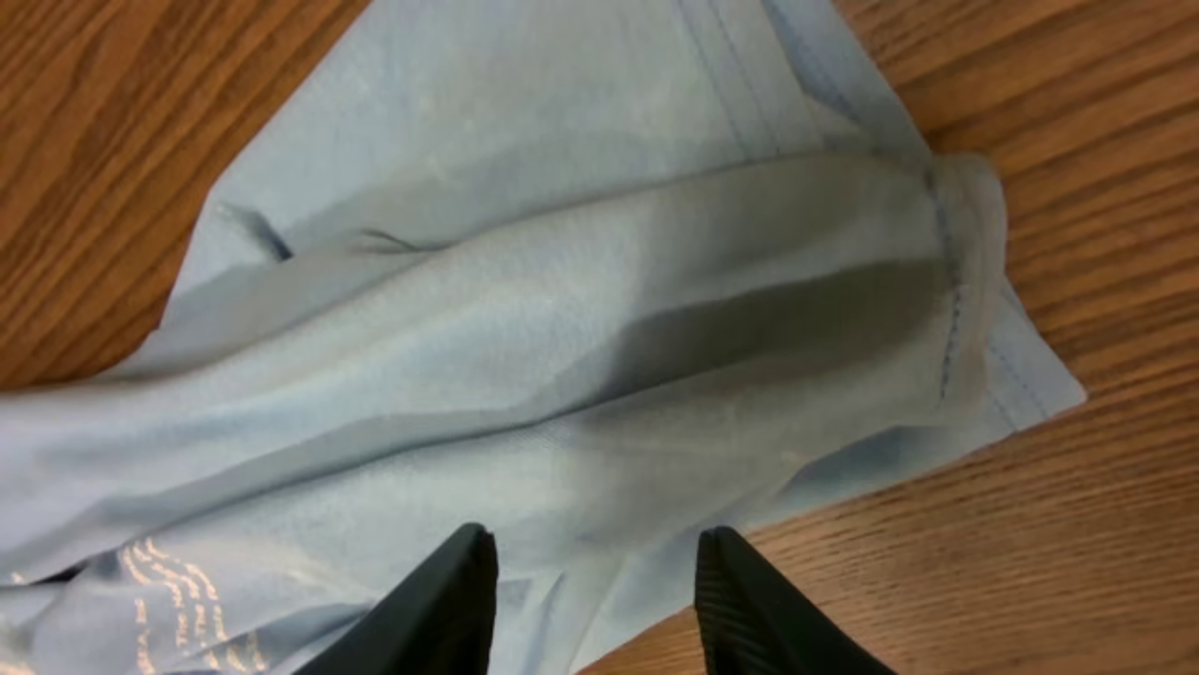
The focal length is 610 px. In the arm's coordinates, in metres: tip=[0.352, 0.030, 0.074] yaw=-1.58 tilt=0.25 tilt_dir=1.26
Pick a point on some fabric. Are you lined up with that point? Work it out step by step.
Fabric: pixel (592, 308)
Going straight down, the gripper lands at: (657, 382)
Gap right in the image ≈ -0.017 m
Gap up in the image ≈ 0.019 m
Image right, in the arm's axes = (cos(yaw), sin(yaw)) = (cos(-1.58), sin(-1.58)) = (-0.009, -1.000)
Image up, in the arm's axes = (-sin(yaw), cos(yaw)) = (1.000, -0.009)
Move = gap right × image right + gap up × image up = -0.017 × (-0.009, -1.000) + 0.019 × (1.000, -0.009) = (0.019, 0.017) m
Goal = tip + move = (0.352, 0.030) + (0.019, 0.017) = (0.371, 0.047) m
Distance to move = √(0.019² + 0.017²) = 0.025 m
Lined up (within 0.02 m)? 0.025 ≥ 0.02, so no
